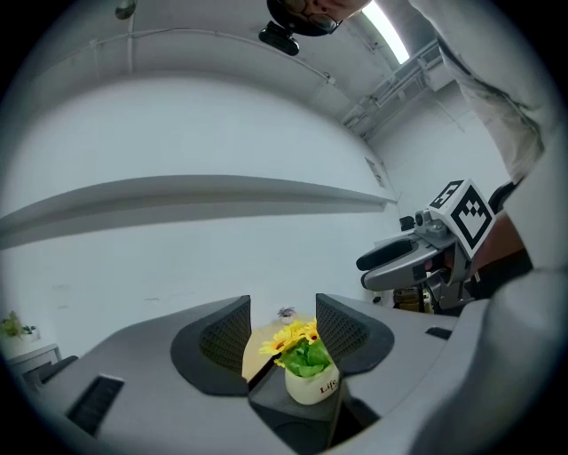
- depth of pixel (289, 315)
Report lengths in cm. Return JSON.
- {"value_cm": 57.4}
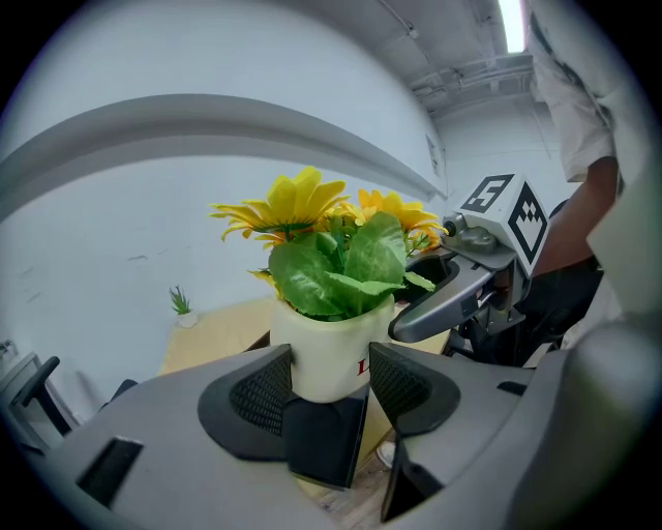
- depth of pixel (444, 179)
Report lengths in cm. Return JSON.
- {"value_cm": 200.2}
